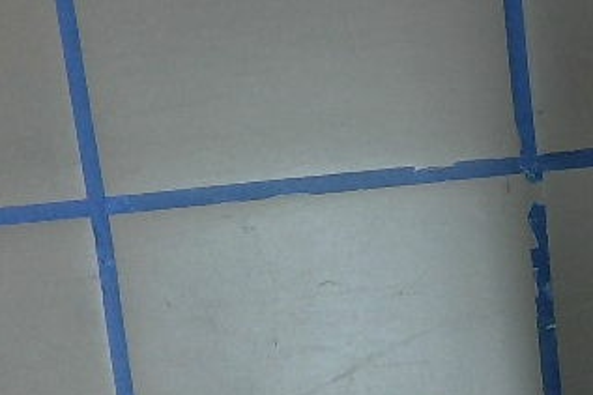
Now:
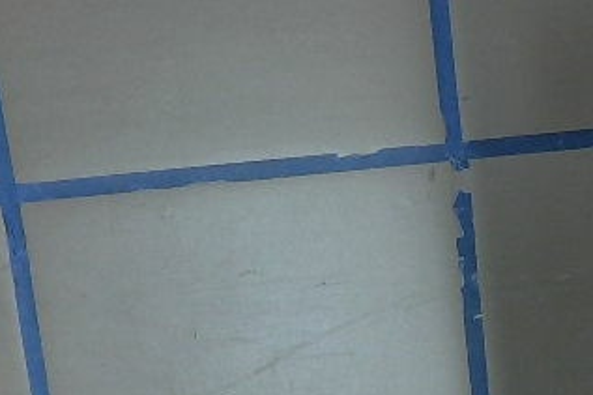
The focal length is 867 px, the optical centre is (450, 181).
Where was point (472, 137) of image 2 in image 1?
[546, 150]
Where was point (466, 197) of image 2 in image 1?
[540, 209]
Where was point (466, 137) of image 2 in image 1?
[541, 150]
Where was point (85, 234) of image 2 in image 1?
[170, 245]
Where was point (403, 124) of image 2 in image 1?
[478, 137]
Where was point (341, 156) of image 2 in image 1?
[418, 169]
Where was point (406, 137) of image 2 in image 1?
[482, 150]
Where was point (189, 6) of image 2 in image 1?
[273, 24]
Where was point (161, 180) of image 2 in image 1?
[244, 193]
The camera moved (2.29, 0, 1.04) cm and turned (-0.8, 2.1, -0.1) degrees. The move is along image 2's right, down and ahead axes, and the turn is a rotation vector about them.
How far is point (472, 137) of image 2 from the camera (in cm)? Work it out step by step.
In image 1: (546, 150)
Lens distortion: small
Corrected for the turn = (546, 150) rotated by (0.8, -2.1, 0.1) degrees = (514, 138)
Parallax in x = 514 - 472 = 42 px
Pixels from centre = 514 - 450 = 64 px
Depth = (focal length × move right - pixels from centre × move ahead) / parallax = (867 × 2.29 - 64 × 1.04) / 42 = (1985.43 - 66.56) / 42 = 1918.87 / 42 = 45.7 cm
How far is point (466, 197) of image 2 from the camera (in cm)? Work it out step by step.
In image 1: (540, 209)
Lens distortion: small
Corrected for the turn = (540, 209) rotated by (0.8, -2.1, 0.1) degrees = (508, 197)
Parallax in x = 508 - 466 = 42 px
Pixels from centre = 508 - 450 = 58 px
Depth = (focal length × move right - pixels from centre × move ahead) / parallax = (867 × 2.29 - 58 × 1.04) / 42 = (1985.43 - 60.32) / 42 = 1925.11 / 42 = 45.8 cm
